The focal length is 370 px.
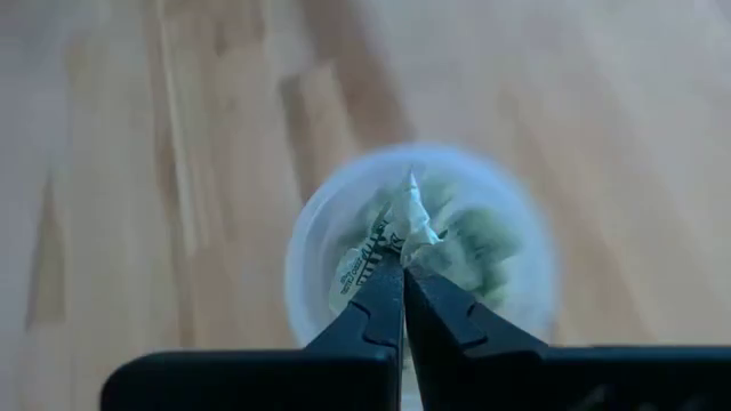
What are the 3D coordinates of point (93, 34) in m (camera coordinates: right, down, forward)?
(-0.246, -0.151, 0.322)

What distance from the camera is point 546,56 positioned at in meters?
0.260

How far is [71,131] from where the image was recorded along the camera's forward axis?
0.298 m

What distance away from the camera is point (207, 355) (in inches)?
1.39

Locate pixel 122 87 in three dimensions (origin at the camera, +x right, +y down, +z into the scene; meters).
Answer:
(-0.206, -0.099, 0.303)

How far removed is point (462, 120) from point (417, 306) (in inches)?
7.83

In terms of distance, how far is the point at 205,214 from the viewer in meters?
0.264

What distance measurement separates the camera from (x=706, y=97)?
23.8cm

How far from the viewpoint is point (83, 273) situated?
0.265 m

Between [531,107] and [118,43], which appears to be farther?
[118,43]

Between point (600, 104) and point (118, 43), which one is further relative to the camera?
point (118, 43)

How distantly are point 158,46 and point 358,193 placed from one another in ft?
0.846

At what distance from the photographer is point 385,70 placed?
0.275 metres

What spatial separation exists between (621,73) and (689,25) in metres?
0.058

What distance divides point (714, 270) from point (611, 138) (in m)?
0.095

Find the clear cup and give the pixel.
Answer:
(330, 217)

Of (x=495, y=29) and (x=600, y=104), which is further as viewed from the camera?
(x=495, y=29)

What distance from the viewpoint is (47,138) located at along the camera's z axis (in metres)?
0.300
